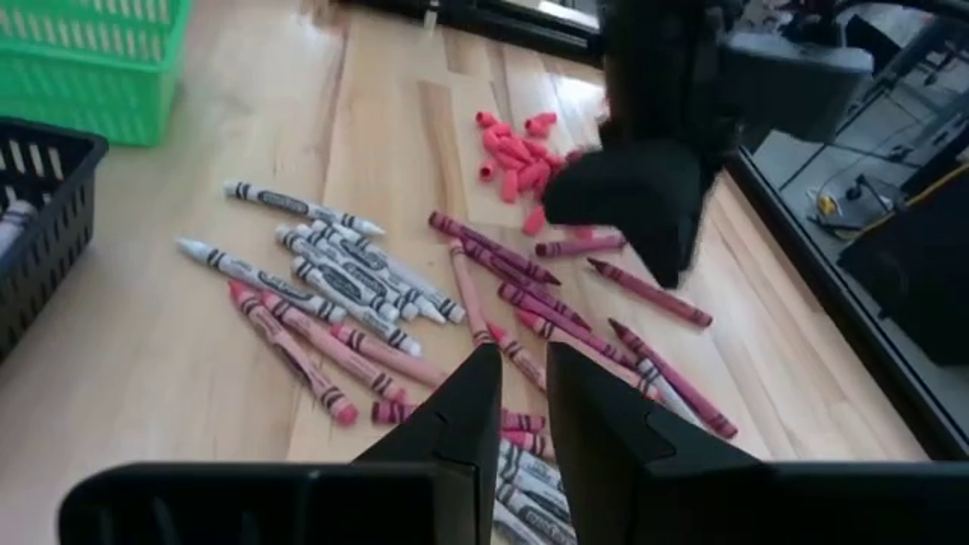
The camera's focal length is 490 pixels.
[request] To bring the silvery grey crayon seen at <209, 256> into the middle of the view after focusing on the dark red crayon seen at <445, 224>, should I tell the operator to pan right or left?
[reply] left
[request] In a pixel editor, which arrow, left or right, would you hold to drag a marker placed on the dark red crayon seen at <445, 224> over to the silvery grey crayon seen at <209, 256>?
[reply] left
